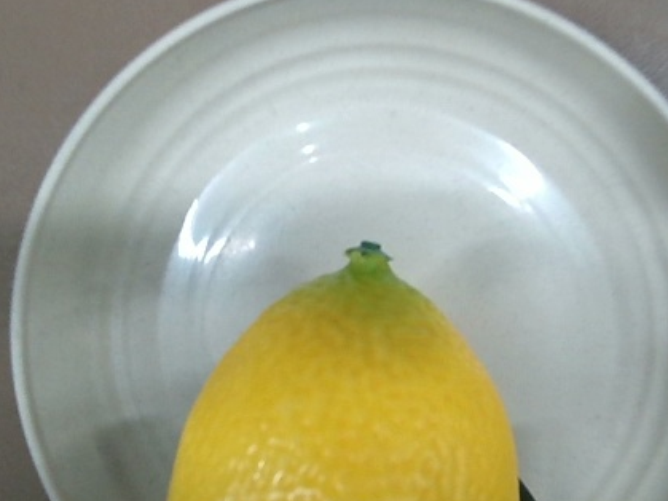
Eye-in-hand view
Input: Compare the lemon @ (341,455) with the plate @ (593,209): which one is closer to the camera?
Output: The lemon sits closer.
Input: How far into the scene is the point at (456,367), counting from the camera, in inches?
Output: The depth is 4.2 inches.
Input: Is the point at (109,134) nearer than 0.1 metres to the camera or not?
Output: Nope.
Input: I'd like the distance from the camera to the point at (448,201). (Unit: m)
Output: Maybe 0.179 metres.
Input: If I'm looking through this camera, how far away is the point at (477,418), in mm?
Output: The point at (477,418) sits about 104 millimetres away.
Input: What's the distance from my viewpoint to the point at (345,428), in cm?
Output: Somewhere near 9.4 centimetres.
